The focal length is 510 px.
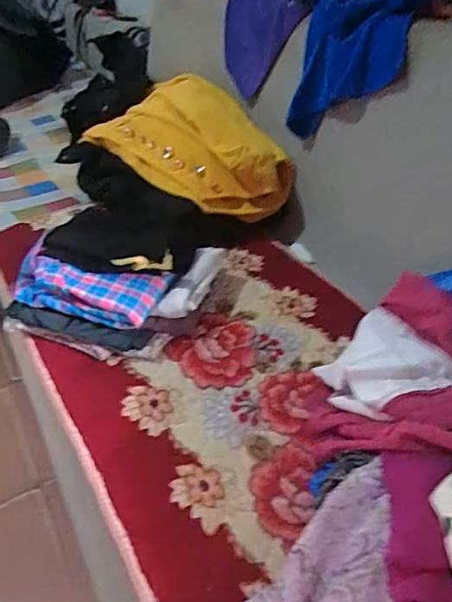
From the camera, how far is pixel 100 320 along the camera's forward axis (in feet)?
2.502

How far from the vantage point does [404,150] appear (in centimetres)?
76.3

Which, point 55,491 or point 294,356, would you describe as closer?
point 294,356

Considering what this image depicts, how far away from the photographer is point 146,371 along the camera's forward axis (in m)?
0.753

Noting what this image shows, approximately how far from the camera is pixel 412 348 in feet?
1.965

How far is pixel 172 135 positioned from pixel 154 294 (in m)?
0.418

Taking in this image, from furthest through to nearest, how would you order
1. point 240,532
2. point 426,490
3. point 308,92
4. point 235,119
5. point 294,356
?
1. point 235,119
2. point 308,92
3. point 294,356
4. point 240,532
5. point 426,490

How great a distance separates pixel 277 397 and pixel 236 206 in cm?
40.8

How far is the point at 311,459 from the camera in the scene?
63.5 centimetres

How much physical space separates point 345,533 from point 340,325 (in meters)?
0.362

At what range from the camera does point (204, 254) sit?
2.866ft

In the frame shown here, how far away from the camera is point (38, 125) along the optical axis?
1677 mm

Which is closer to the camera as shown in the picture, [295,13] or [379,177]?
[379,177]

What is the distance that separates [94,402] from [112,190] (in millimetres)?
530

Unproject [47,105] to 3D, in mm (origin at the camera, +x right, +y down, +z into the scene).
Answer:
(-618, -680, 1755)

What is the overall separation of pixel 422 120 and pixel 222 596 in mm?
665

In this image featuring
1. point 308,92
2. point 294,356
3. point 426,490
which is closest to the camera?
point 426,490

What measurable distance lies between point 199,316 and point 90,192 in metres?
0.483

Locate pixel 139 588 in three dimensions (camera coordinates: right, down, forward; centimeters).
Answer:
(-8.8, 29.5, 54.0)

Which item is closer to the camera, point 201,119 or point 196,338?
point 196,338

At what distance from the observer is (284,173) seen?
3.050 ft

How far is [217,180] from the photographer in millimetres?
948

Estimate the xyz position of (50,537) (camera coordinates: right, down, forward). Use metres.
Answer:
(-0.326, 0.439, 0.978)
